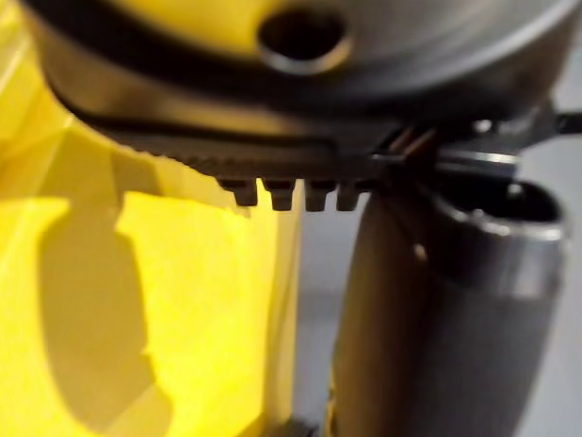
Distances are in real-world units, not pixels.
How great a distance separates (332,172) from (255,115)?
30 millimetres

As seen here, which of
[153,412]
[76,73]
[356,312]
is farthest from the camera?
[153,412]

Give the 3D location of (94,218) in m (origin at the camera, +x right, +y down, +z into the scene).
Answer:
(-0.069, 0.000, 0.101)

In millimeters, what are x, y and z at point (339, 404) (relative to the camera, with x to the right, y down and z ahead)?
(13, 51, 75)

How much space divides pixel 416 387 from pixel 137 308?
93mm

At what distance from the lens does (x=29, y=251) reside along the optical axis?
7.9 cm

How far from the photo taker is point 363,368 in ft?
0.21

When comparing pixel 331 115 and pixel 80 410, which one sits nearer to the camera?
pixel 331 115

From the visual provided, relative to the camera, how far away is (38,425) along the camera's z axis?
81 mm

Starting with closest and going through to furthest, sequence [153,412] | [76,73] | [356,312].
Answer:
[76,73]
[356,312]
[153,412]

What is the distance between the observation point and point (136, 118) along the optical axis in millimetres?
52

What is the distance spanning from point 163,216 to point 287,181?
0.211ft

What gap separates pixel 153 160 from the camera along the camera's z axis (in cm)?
12.9

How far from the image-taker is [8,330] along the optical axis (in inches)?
2.85

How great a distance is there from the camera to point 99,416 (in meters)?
0.09

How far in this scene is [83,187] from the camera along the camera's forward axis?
0.11 m

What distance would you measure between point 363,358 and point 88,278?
0.281ft

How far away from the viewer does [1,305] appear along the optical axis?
7.3cm

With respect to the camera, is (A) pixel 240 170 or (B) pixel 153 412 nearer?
(A) pixel 240 170

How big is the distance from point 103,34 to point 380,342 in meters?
0.07

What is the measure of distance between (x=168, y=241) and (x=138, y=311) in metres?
0.04

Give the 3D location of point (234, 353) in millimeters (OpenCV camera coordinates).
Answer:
(-34, 80, 164)

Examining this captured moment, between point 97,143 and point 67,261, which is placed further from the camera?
point 97,143
